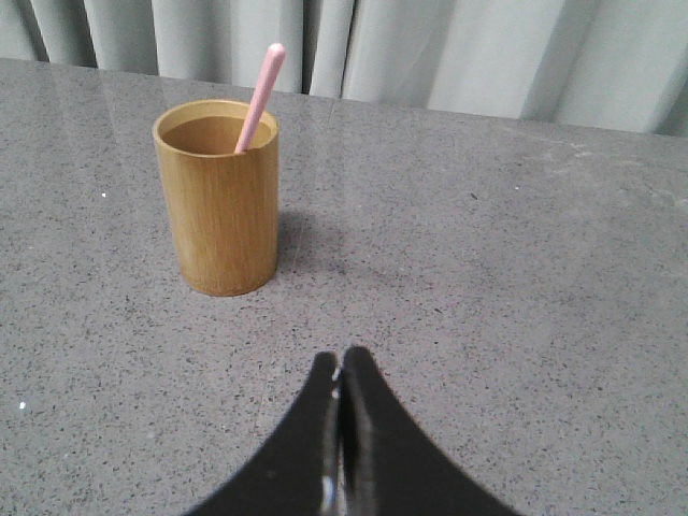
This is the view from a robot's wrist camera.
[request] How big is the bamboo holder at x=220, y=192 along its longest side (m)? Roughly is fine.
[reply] 0.15 metres.
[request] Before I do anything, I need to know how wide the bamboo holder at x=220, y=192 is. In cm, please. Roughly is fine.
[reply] Somewhere near 8 centimetres.
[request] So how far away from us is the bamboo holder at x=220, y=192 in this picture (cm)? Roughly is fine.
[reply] Approximately 35 centimetres.
